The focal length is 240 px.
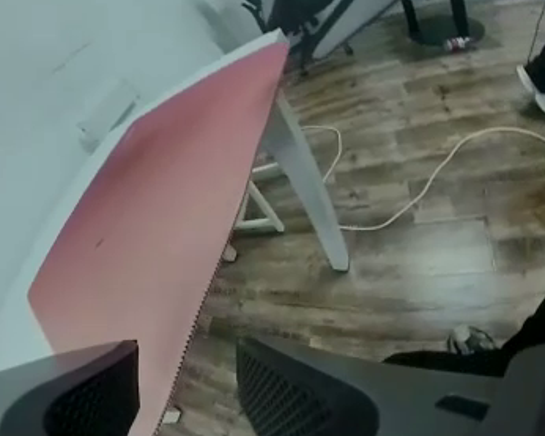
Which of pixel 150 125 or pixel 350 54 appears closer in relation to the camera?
pixel 150 125

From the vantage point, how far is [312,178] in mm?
489

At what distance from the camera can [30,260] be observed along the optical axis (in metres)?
0.365

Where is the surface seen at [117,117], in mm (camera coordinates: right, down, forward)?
(-582, -419, 762)

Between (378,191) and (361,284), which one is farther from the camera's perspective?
(378,191)

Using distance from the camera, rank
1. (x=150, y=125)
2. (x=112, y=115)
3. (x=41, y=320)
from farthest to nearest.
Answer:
(x=112, y=115) → (x=150, y=125) → (x=41, y=320)

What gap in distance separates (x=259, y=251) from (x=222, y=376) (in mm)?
560

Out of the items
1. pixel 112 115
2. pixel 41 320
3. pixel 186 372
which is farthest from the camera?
pixel 186 372

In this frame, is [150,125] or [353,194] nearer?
[150,125]

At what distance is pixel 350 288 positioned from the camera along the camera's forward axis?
85.3 centimetres

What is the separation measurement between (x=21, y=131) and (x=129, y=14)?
3.168 feet

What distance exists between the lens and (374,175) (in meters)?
1.078

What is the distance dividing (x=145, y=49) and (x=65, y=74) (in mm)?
542

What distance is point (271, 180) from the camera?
129.6cm

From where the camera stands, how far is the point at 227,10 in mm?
1868

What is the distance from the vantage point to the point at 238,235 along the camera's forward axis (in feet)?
3.891

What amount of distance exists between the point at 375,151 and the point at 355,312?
0.730 m

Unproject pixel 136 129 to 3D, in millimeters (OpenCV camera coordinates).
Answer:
(-261, -185, 407)

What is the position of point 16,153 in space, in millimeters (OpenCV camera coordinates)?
(-767, -226, 443)

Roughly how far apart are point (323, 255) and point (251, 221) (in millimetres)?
348

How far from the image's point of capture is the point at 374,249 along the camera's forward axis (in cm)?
89.9

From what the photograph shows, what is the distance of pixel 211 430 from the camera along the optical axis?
716 mm

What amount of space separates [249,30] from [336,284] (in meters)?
2.429
